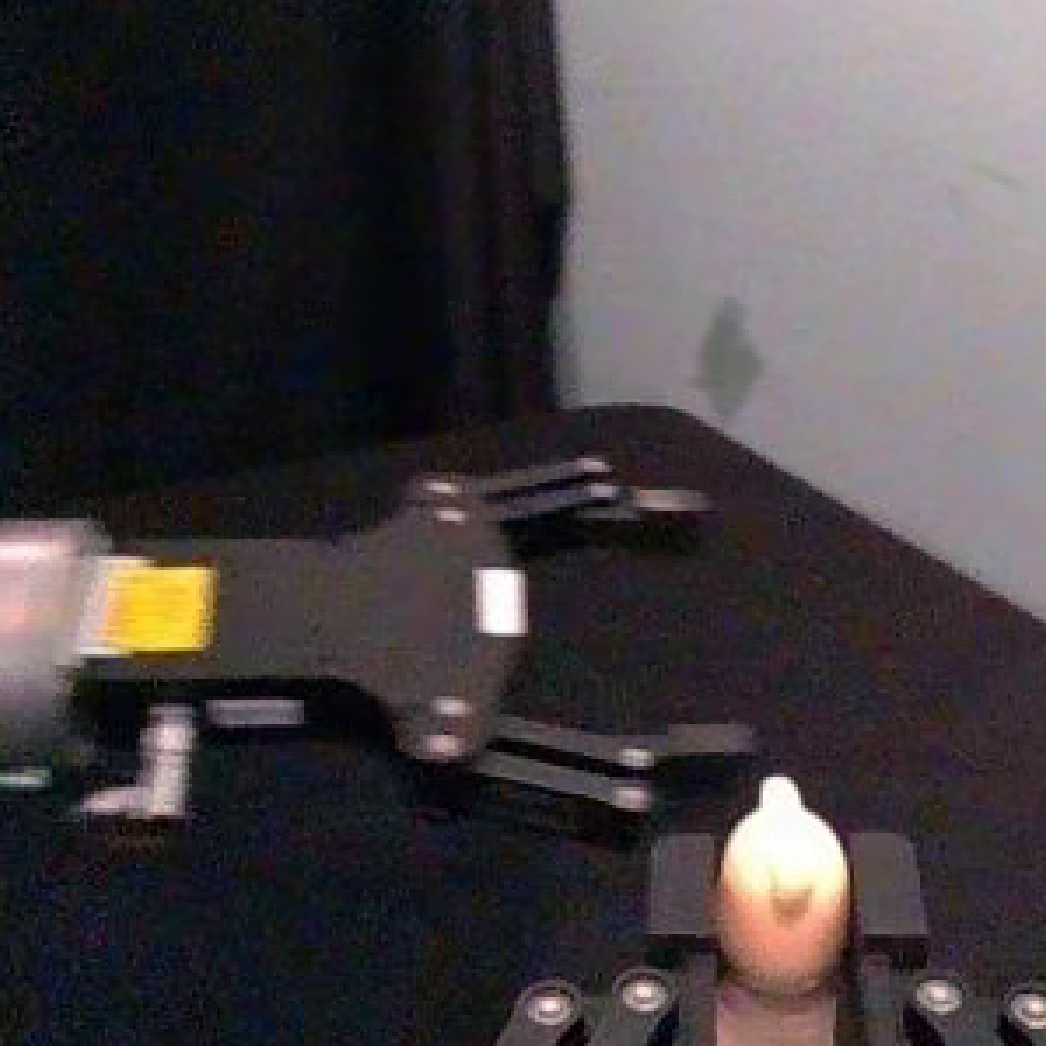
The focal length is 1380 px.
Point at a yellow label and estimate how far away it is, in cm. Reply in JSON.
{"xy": [159, 606], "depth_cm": 31.1}
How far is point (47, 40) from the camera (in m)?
0.817
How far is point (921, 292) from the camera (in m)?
0.627
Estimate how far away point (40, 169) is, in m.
0.838
